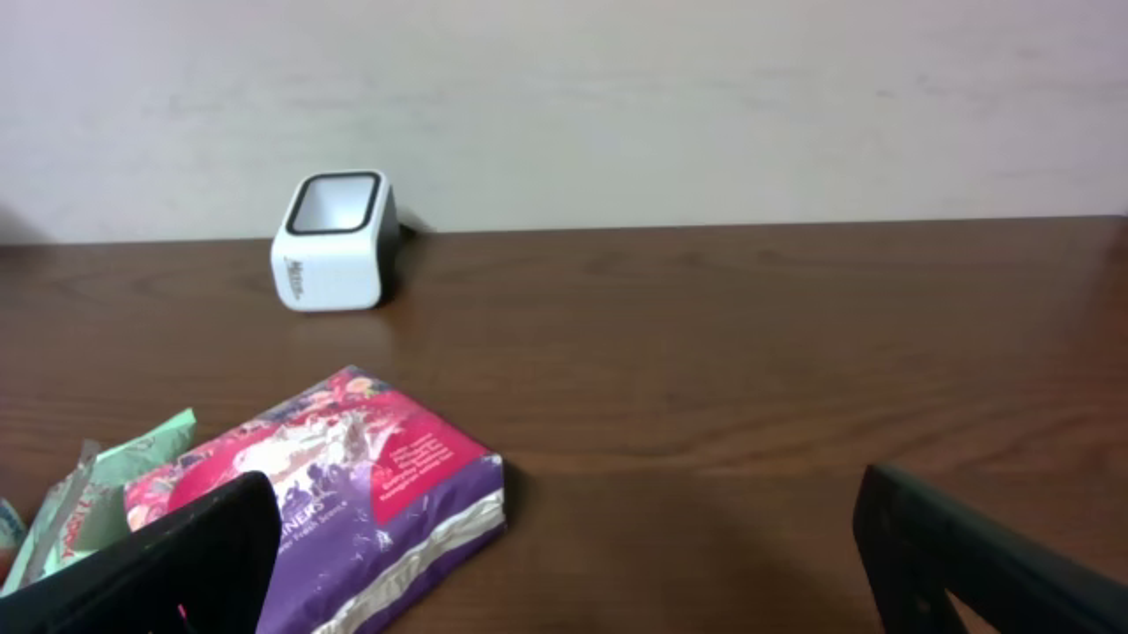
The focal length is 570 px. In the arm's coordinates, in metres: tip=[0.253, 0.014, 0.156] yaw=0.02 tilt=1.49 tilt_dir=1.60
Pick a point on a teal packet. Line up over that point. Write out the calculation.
Teal packet: pixel (80, 525)
Spot straight below the gripper: below the picture
Offset right in the picture ≈ -0.220 m
Offset up in the picture ≈ 0.104 m
Picture right, in the arm's axes = (cos(yaw), sin(yaw)) = (cos(0.02), sin(0.02)) = (1.000, 0.020)
Picture up, in the arm's axes = (-sin(yaw), cos(yaw)) = (-0.020, 1.000)
Move = offset right × picture right + offset up × picture up = -0.220 × (1.000, 0.020) + 0.104 × (-0.020, 1.000) = (-0.222, 0.100) m
Target = tip + move = (0.253, 0.014) + (-0.222, 0.100) = (0.031, 0.114) m
Distance to move = √((-0.222)² + 0.100²) = 0.243 m
Lined up before the move (within 0.02 m)? 0.243 ≥ 0.02, so no
